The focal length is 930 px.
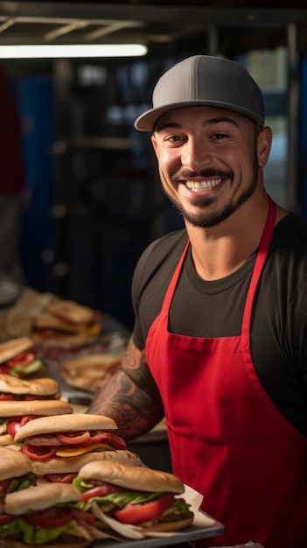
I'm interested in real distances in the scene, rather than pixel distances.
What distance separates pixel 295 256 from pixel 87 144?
5.47 meters

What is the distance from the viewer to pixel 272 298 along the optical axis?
99.0 inches

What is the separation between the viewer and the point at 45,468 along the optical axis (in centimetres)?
217

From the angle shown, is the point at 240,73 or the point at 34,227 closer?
the point at 240,73

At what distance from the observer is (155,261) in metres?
2.99

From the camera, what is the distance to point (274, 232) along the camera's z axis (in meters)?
2.64

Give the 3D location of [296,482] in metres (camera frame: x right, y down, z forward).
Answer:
(0.39, 0.57, 2.53)

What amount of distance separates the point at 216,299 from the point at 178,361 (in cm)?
21

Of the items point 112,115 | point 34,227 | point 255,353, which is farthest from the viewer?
point 34,227

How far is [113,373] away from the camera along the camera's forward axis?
3.85 m

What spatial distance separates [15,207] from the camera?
8.23 metres

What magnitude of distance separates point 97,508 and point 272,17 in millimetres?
2529

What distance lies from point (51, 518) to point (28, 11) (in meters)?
2.16

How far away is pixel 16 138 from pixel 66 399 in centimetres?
508

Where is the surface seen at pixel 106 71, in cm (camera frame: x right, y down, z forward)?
(-40, -171, 782)

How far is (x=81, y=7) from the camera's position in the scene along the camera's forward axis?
3564 mm

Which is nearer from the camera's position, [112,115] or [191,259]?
[191,259]

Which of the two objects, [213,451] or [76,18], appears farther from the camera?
[76,18]

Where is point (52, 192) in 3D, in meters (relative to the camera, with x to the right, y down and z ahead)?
(-0.99, -0.80, 9.11)

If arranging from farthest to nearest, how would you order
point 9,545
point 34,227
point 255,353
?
point 34,227 > point 255,353 > point 9,545

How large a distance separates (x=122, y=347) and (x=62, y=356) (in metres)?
0.32

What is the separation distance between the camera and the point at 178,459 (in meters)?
2.77

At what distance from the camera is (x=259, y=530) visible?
258 cm
